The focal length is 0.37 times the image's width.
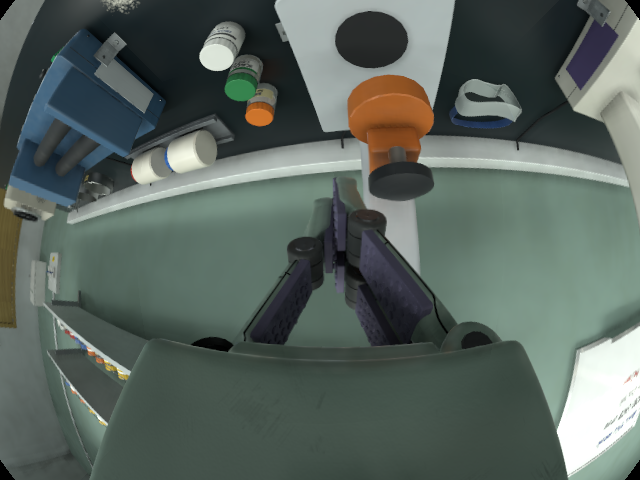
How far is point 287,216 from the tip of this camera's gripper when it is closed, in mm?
526

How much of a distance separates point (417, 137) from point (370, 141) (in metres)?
0.045

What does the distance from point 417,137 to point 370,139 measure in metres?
0.045

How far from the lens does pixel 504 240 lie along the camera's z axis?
1.634 feet

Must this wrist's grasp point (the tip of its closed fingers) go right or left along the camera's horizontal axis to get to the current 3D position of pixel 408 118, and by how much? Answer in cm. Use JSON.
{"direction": "right", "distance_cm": 7.3}

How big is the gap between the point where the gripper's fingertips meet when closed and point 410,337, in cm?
8.3

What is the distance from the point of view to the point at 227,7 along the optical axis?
20.9 centimetres

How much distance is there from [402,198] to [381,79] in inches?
4.23

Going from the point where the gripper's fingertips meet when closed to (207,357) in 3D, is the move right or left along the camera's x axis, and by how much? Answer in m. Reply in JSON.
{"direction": "left", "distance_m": 0.029}

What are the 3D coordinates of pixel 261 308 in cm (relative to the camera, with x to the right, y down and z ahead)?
(-1.8, 2.1, 6.8)

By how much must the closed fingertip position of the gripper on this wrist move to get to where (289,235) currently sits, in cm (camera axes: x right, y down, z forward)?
(-9.1, -0.3, 50.1)

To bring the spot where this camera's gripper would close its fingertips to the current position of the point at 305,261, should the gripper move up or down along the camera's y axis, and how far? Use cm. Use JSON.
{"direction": "down", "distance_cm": 1.7}

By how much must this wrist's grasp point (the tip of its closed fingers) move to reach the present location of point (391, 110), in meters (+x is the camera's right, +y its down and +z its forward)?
(0.055, -0.105, 0.047)

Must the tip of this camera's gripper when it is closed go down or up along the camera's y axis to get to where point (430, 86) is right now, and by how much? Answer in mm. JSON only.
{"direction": "up", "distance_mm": 243}

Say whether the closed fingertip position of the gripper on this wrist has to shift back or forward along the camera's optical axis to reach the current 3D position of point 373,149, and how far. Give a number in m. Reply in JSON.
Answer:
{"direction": "forward", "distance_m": 0.067}

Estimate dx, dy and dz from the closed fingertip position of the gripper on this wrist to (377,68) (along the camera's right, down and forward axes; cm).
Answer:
(7.8, -24.8, 14.8)

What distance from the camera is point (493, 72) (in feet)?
0.948

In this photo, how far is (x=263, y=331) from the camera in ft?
0.200

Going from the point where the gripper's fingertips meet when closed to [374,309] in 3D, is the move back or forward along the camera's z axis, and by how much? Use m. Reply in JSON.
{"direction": "back", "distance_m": 0.047}

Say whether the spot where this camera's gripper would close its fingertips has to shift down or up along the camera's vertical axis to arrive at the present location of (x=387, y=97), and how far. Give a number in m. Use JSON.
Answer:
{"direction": "up", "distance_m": 0.108}
